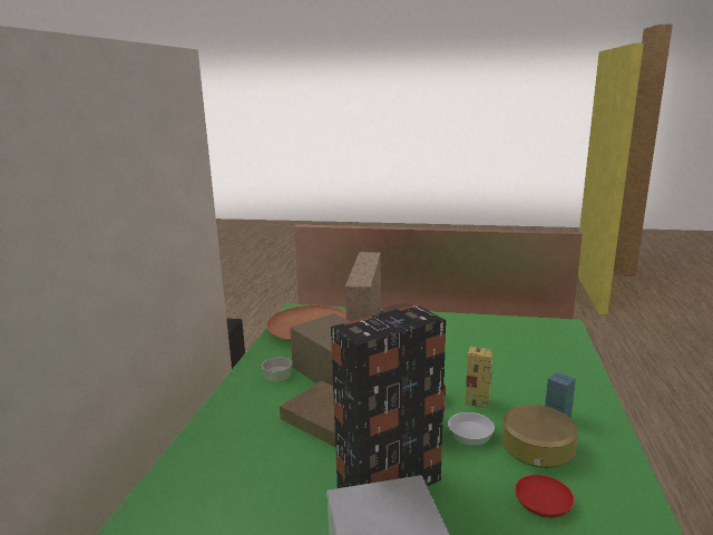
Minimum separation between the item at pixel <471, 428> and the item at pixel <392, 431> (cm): 5.8 cm
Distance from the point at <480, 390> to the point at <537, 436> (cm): 12.4 cm
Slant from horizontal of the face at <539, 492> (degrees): 0 deg
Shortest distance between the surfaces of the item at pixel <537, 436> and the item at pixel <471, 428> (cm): 1.0 cm
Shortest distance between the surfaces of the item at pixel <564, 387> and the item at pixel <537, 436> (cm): 2.1 cm
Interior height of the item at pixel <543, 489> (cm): 0.7 cm
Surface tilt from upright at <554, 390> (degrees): 0 deg
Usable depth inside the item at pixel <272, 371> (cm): 1.4 cm
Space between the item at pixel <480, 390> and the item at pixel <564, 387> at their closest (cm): 7.3 cm
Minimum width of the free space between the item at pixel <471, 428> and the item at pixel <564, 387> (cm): 8.1 cm
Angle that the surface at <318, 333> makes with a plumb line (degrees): 90 deg
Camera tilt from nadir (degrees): 72 deg
